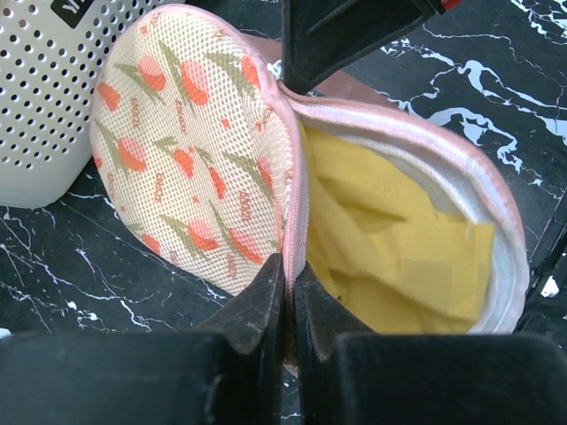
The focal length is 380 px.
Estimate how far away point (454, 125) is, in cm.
29.8
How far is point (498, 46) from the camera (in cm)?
30.0
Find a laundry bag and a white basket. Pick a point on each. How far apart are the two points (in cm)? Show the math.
Laundry bag: at (251, 170), depth ≈ 17.4 cm
White basket: at (13, 64), depth ≈ 22.4 cm
Difference in the image plane ≈ 16.3 cm
Depth difference = 22.4 - 17.4 = 5.0 cm
Straight-line distance = √(difference in the image plane² + depth difference²) = √(16.3² + 5.0²) = 17.0 cm
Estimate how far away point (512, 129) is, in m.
0.291
